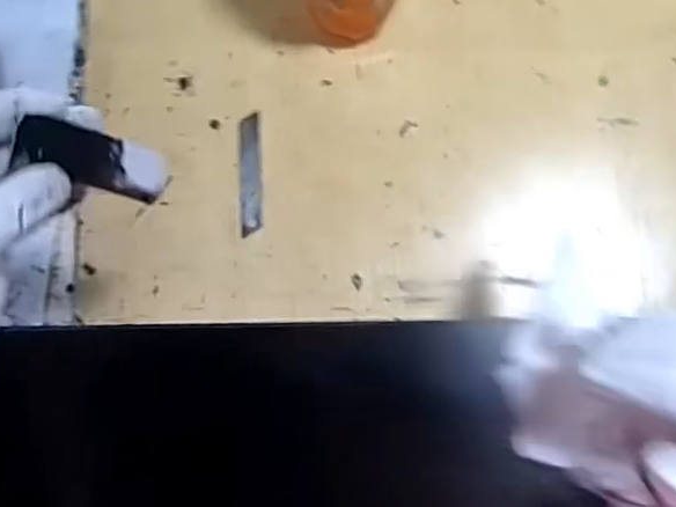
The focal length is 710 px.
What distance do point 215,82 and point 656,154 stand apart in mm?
348

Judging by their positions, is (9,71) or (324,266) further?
(9,71)

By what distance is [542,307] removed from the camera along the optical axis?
52.5 cm

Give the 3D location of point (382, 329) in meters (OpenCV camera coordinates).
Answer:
(0.036, 0.061, 0.569)

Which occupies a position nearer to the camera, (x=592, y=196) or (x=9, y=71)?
(x=592, y=196)

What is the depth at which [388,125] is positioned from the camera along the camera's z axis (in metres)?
0.548

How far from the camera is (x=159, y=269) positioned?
1.790ft

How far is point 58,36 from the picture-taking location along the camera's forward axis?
603mm

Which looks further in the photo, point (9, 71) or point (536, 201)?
point (9, 71)

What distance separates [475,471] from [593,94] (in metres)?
0.316

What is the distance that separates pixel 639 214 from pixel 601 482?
24.4 cm

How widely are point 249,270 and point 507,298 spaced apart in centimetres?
19.7

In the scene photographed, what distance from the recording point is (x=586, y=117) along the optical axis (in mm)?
541

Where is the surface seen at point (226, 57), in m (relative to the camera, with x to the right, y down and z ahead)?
(-0.090, -0.158, 0.572)

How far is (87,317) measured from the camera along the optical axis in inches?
21.41

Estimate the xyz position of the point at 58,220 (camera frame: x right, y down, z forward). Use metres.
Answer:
(-0.219, -0.026, 0.562)

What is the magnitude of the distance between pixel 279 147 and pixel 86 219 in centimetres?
16.2

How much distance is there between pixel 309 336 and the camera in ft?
1.827

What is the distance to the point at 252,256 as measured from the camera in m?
0.543

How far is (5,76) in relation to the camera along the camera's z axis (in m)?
0.590

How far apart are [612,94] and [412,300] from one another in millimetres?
225
